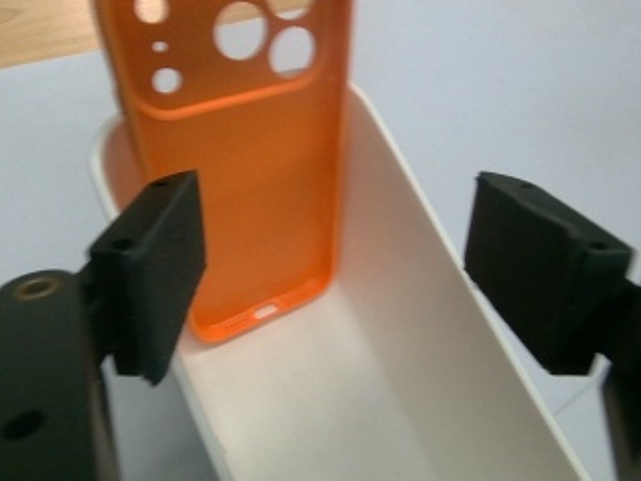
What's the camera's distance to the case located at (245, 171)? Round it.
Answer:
16 cm
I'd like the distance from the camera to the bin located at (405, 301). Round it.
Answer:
18 cm
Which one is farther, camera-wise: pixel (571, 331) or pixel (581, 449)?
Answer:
pixel (581, 449)
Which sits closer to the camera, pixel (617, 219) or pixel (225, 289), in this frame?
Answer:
pixel (225, 289)
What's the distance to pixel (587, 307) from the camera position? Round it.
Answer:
8 cm
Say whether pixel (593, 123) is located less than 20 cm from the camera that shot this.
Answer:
no
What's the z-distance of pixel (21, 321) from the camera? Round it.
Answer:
7 cm
